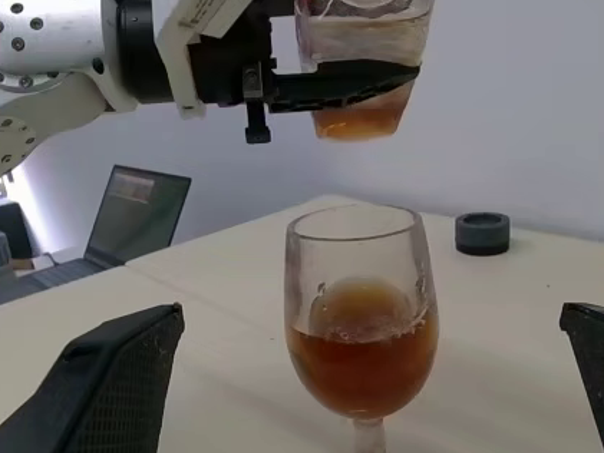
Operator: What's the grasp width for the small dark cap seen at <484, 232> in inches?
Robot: 2.4 inches
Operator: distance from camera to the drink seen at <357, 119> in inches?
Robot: 11.2 inches
